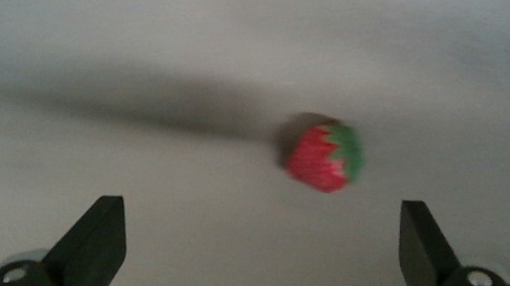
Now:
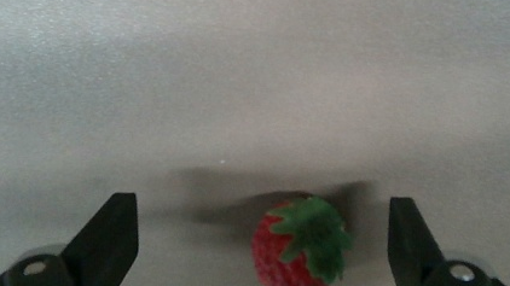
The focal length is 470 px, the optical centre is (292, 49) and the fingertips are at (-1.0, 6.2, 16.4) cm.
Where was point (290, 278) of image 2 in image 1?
[329, 172]
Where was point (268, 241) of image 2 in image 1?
[318, 145]
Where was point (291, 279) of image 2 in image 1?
[329, 173]
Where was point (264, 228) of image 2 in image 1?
[315, 136]
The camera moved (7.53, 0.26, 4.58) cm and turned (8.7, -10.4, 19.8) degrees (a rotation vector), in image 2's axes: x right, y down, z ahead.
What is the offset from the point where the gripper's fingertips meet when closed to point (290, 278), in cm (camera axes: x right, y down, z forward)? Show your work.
Same point in image 1: (329, 172)
Lens distortion: small
Without the rotation = (329, 172) rotated by (-8.7, 10.4, -19.8) degrees = (477, 220)
Parallax in x = 477 - 290 = 187 px
Pixels from centre = 477 - 292 = 185 px
Depth = (focal length * move right - pixels from centre * move ahead) / parallax = (470 * 7.53 - 185 * 4.58) / 187 = (3539.1 - 847.3) / 187 = 2691.8 / 187 = 14.4 cm
Right of the camera = (x - centre x) * depth / focal length = (290 - 292) * 14.4 / 470 = -0.1 cm
Down from the camera = (y - centre y) * depth / focal length = (278 - 49) * 14.4 / 470 = 7.0 cm
From the fingertips = (right, down, depth) - fingertips = (-0.1, 7.0, 14.4) - (-1.0, 6.2, 16.4) = (0.9, 0.8, -2.0) cm
Between the fingers? yes
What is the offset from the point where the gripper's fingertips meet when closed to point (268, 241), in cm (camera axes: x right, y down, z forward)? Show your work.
Same point in image 1: (318, 145)
Lens distortion: small
Without the rotation = (318, 145) rotated by (-8.7, 10.4, -19.8) degrees = (454, 194)
Parallax in x = 454 - 268 = 186 px
Pixels from centre = 454 - 292 = 162 px
Depth = (focal length * move right - pixels from centre * move ahead) / parallax = (470 * 7.53 - 162 * 4.58) / 186 = (3539.1 - 741.96) / 186 = 2797.14 / 186 = 15.0 cm
Right of the camera = (x - centre x) * depth / focal length = (268 - 292) * 15.0 / 470 = -0.8 cm
Down from the camera = (y - centre y) * depth / focal length = (241 - 49) * 15.0 / 470 = 6.1 cm
From the fingertips = (right, down, depth) - fingertips = (-0.8, 6.1, 15.0) - (-1.0, 6.2, 16.4) = (0.2, -0.1, -1.4) cm
Between the fingers? yes
